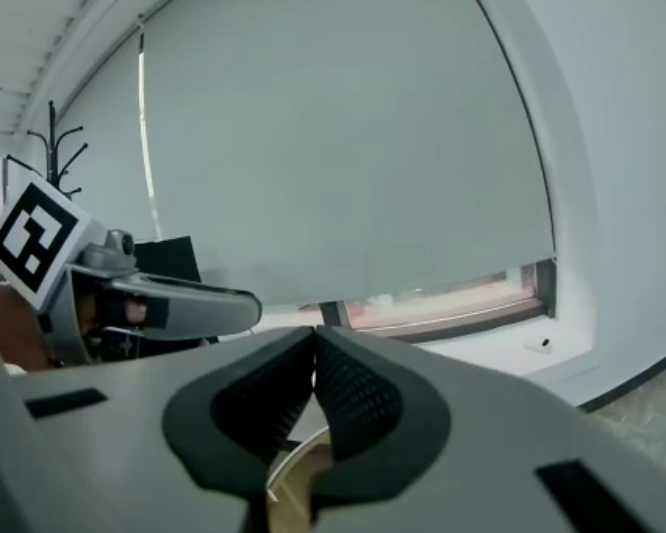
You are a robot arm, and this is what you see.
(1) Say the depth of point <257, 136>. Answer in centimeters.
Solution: 79.3 cm
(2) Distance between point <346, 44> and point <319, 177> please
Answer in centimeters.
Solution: 51.7 cm
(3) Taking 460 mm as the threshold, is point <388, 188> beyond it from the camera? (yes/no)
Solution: yes
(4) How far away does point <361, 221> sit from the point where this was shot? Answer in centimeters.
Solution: 80.3 cm
